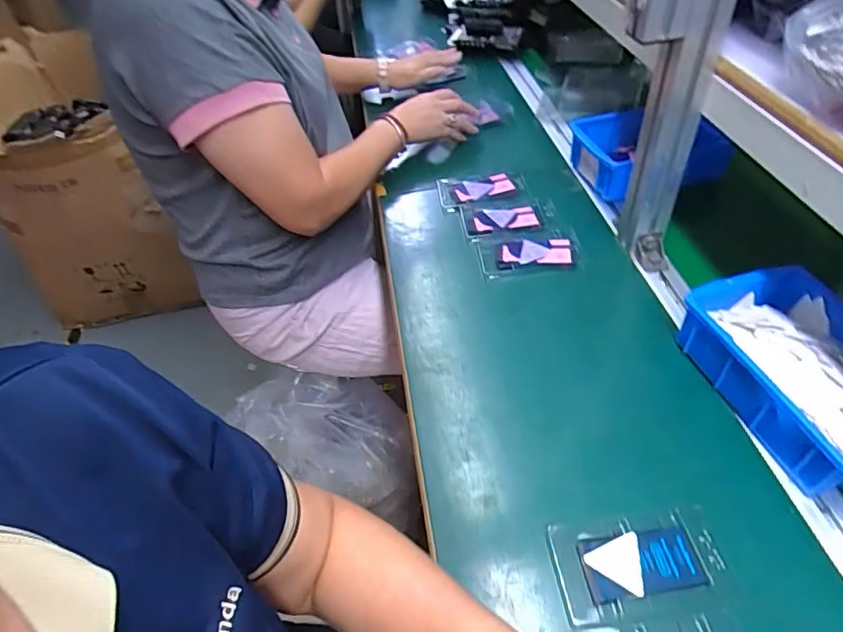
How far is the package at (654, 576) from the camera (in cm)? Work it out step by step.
Opposite edges: (555, 574), (730, 575)
Real size ≈ 13.5 cm
Size in the image = sqrt((730 - 555)^2 + (575 - 574)^2) = 175 px
Focal length ≈ 520 px
Distance from the camera = focal length * real size / size in the image = 520 * 13.5 / 175 = 40.1 cm
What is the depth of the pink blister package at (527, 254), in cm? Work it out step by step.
Opposite edges: (480, 260), (575, 247)
Real size ≈ 12.3 cm
Size in the image = sqrt((575 - 480)^2 + (260 - 247)^2) = 96 px
Distance from the camera = focal length * real size / size in the image = 520 * 12.3 / 96 = 66.6 cm
